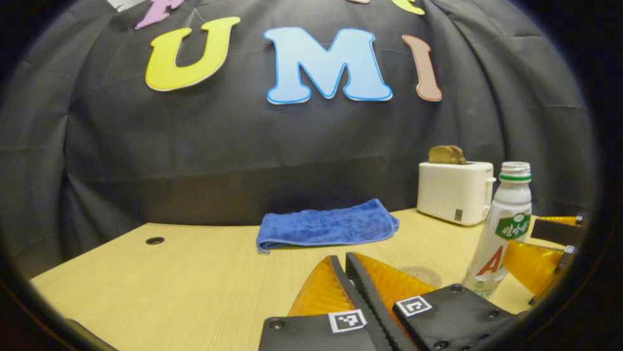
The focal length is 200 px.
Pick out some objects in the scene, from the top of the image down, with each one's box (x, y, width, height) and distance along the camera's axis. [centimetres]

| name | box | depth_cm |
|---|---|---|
| yellow letter | [145, 17, 95, 74] | 50.4 |
| blue letter | [264, 27, 128, 77] | 54.3 |
| orange letter | [402, 34, 40, 68] | 55.4 |
| bread slice | [428, 145, 38, 19] | 40.5 |
| blue towel | [257, 198, 142, 56] | 46.1 |

